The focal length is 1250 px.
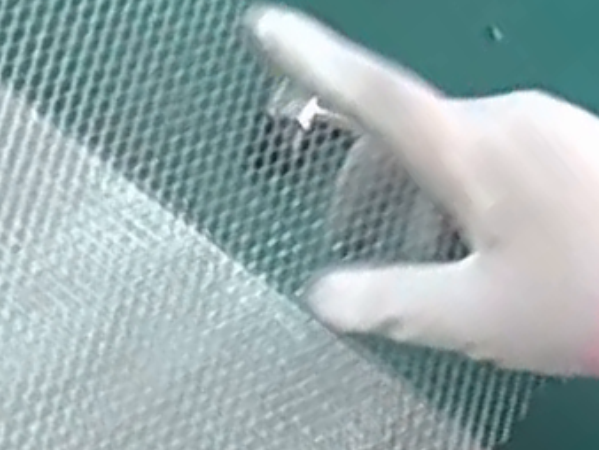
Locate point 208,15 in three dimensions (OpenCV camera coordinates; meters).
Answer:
(-0.028, -0.064, 0.380)

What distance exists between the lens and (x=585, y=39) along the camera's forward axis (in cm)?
63.4

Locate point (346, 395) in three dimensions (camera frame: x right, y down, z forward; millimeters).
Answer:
(15, 54, 398)

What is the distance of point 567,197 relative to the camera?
1.181 ft

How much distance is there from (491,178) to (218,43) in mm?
93

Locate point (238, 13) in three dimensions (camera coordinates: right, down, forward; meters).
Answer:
(-0.019, -0.065, 0.384)

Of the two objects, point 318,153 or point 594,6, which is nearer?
point 318,153

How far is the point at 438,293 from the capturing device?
1.224ft

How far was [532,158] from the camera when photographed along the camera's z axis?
1.179 feet

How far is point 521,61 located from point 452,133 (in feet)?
0.970

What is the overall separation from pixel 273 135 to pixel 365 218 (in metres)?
0.041

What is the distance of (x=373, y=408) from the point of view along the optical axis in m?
0.399

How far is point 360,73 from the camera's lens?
365 millimetres

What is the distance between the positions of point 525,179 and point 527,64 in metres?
0.296

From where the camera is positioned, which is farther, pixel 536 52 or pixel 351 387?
pixel 536 52

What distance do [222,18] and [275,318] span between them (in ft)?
0.309

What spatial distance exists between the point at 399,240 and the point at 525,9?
26.7 cm

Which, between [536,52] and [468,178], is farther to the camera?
[536,52]

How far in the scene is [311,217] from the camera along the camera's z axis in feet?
1.303

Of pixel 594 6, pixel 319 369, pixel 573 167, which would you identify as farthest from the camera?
pixel 594 6

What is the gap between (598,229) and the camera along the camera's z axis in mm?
362

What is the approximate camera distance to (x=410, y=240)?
1.334 ft

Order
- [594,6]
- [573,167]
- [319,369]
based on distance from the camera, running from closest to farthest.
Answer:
1. [573,167]
2. [319,369]
3. [594,6]
